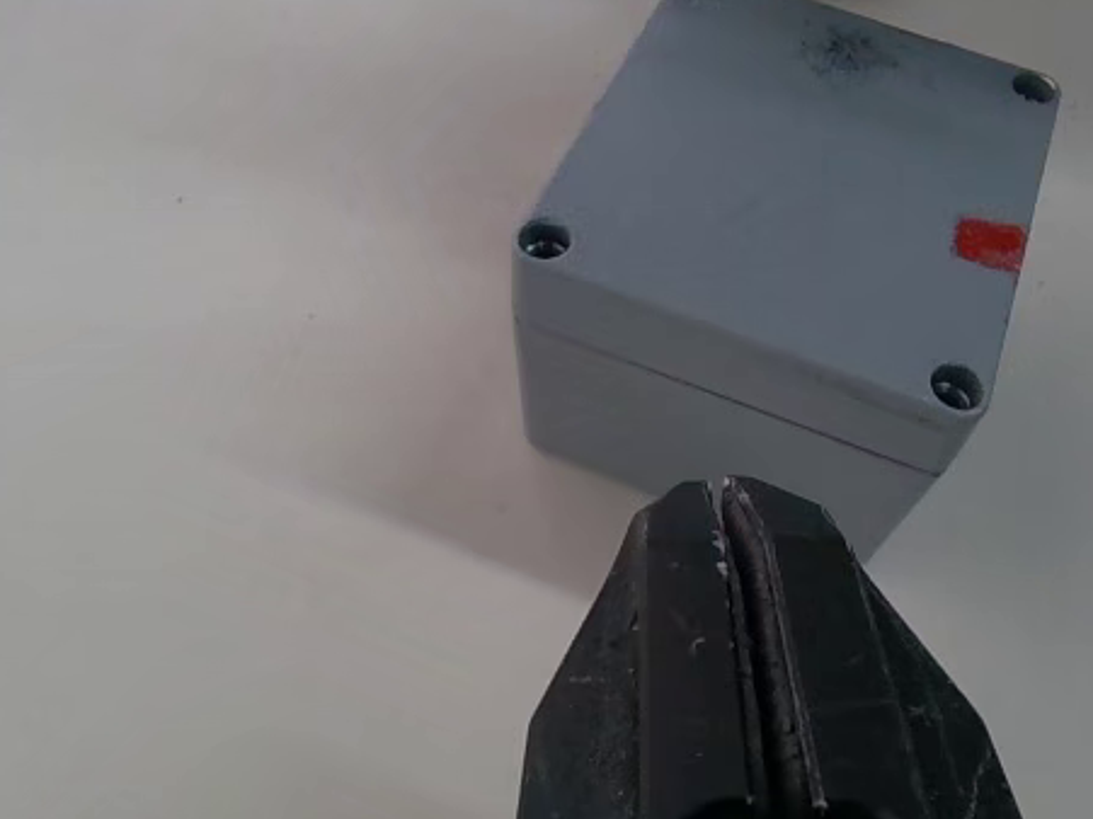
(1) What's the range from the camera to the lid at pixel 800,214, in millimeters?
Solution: 140 millimeters
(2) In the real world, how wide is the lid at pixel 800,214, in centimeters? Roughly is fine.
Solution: 7 centimeters
